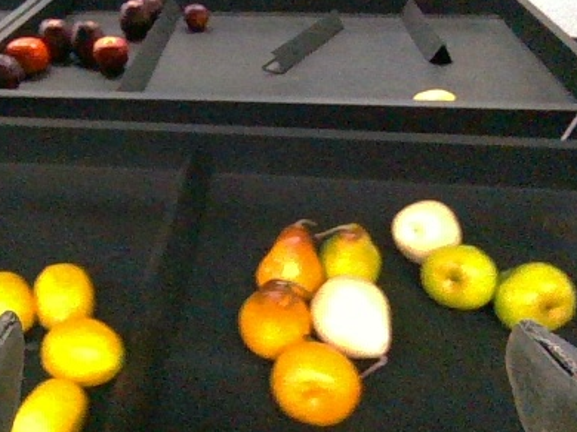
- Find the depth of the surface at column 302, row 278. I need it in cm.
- ~68.1 centimetres
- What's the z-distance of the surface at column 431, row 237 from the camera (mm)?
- ~748 millimetres
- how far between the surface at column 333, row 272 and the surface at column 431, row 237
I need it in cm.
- ~13.8 centimetres
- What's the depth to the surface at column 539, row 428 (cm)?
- ~9.7 centimetres
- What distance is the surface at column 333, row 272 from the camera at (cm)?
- ~69.6 centimetres
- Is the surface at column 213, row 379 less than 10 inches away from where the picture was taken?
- no
